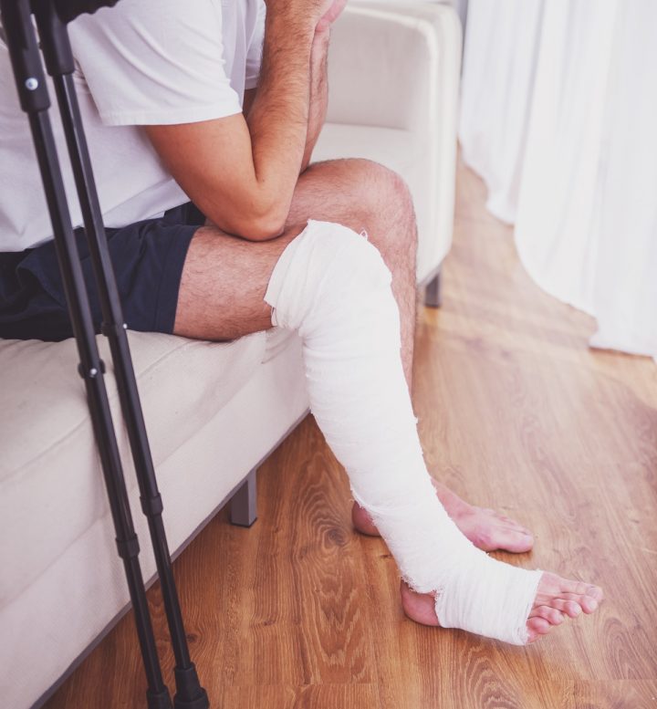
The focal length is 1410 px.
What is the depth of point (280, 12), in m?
1.846
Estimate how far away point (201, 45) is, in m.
1.643
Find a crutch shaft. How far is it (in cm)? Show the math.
Position in the image: (120, 339)
Opposite edges: (44, 0), (192, 706)
Size in pixels = sqrt((192 - 44)**2 + (706 - 0)**2) = 721 px
Physical size ~ 80.0 cm
Distance from the camera = focal length * physical size / size in pixels = 1410 * 80.0 / 721 = 156.4 cm
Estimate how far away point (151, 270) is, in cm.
178.4
